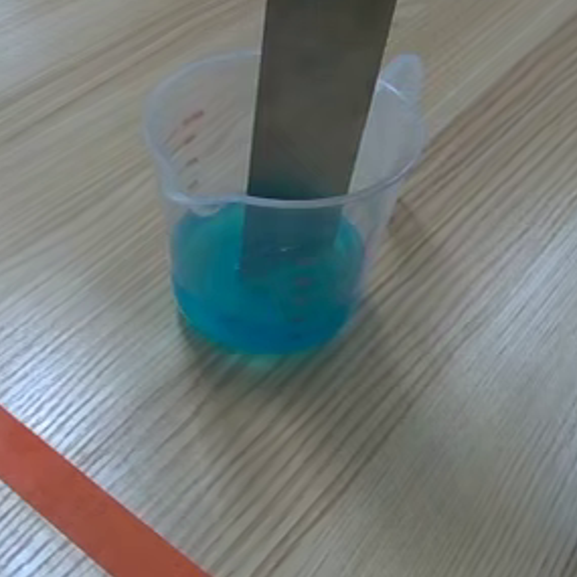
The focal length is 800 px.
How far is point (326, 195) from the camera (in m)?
0.277
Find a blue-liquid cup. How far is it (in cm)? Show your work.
Location: (268, 270)
Opposite edges: (162, 202), (393, 202)
Span in the image = 393 − 162 = 231 px
True span ≈ 7.8 cm
Distance = focal length × true span ÷ span in the image = 800 × 7.8 ÷ 231 = 27.0 cm
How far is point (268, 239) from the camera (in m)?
0.263
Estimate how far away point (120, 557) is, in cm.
25.5
